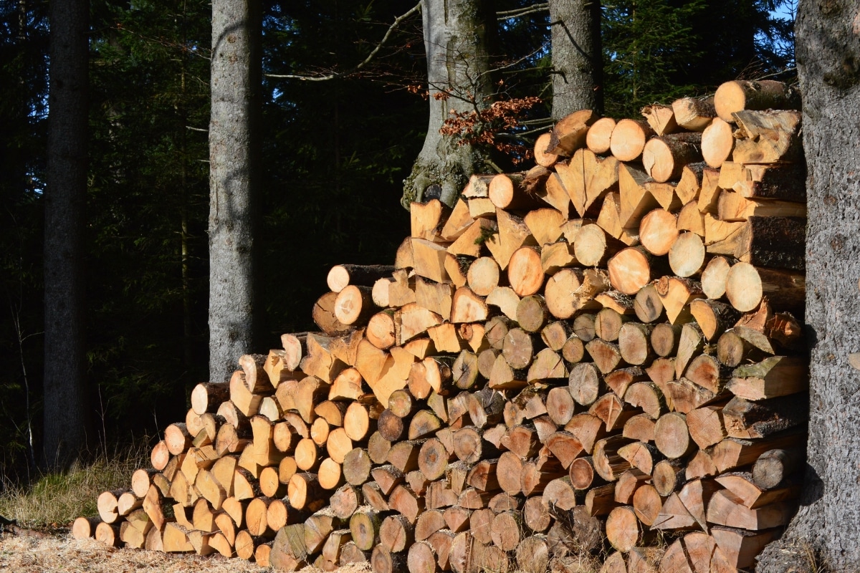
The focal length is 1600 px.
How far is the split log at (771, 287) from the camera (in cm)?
643.7
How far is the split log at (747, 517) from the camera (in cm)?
644.1
